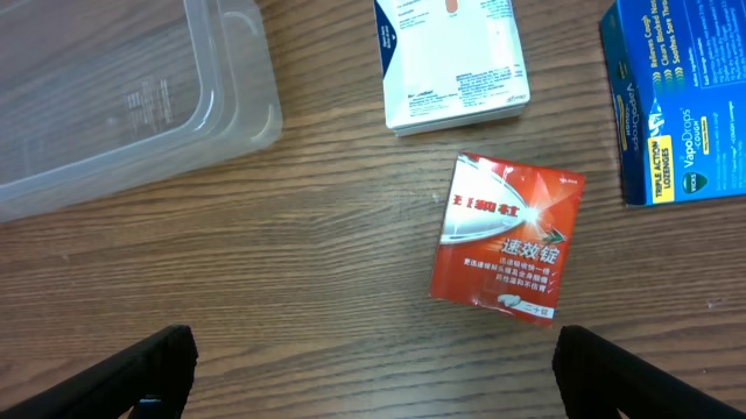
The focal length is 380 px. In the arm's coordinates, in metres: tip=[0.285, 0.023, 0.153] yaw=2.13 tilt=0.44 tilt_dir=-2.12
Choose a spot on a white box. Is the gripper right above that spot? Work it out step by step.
White box: pixel (452, 58)
Spot straight below the gripper: (421, 251)
Gap right in the image ≈ 0.019 m
Gap up in the image ≈ 0.114 m
Image right, in the arm's axes = (cos(yaw), sin(yaw)) = (cos(2.13), sin(2.13)) = (-0.531, 0.848)
Image up, in the arm's axes = (-sin(yaw), cos(yaw)) = (-0.848, -0.531)
Move = gap right × image right + gap up × image up = 0.019 × (-0.531, 0.848) + 0.114 × (-0.848, -0.531) = (-0.107, -0.044) m
Goal = tip + move = (0.285, 0.023) + (-0.107, -0.044) = (0.178, -0.021) m
Distance to move = √((-0.107)² + (-0.044)²) = 0.116 m
Lined up (within 0.02 m)? 0.116 ≥ 0.02, so no
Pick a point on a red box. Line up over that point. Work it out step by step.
Red box: pixel (507, 238)
Spot straight below the gripper: (421, 251)
Gap right in the image ≈ 0.050 m
Gap up in the image ≈ 0.014 m
Image right, in the arm's axes = (cos(yaw), sin(yaw)) = (cos(2.13), sin(2.13)) = (-0.531, 0.848)
Image up, in the arm's axes = (-sin(yaw), cos(yaw)) = (-0.848, -0.531)
Move = gap right × image right + gap up × image up = 0.050 × (-0.531, 0.848) + 0.014 × (-0.848, -0.531) = (-0.038, 0.035) m
Goal = tip + move = (0.285, 0.023) + (-0.038, 0.035) = (0.247, 0.058) m
Distance to move = √((-0.038)² + 0.035²) = 0.052 m
Lined up before the move (within 0.02 m)? 0.052 ≥ 0.02, so no
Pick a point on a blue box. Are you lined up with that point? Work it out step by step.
Blue box: pixel (683, 99)
Spot straight below the gripper: (421, 251)
Gap right in the image ≈ 0.133 m
Gap up in the image ≈ 0.087 m
Image right, in the arm's axes = (cos(yaw), sin(yaw)) = (cos(2.13), sin(2.13)) = (-0.531, 0.848)
Image up, in the arm's axes = (-sin(yaw), cos(yaw)) = (-0.848, -0.531)
Move = gap right × image right + gap up × image up = 0.133 × (-0.531, 0.848) + 0.087 × (-0.848, -0.531) = (-0.144, 0.067) m
Goal = tip + move = (0.285, 0.023) + (-0.144, 0.067) = (0.141, 0.090) m
Distance to move = √((-0.144)² + 0.067²) = 0.159 m
Lined up (within 0.02 m)? 0.159 ≥ 0.02, so no
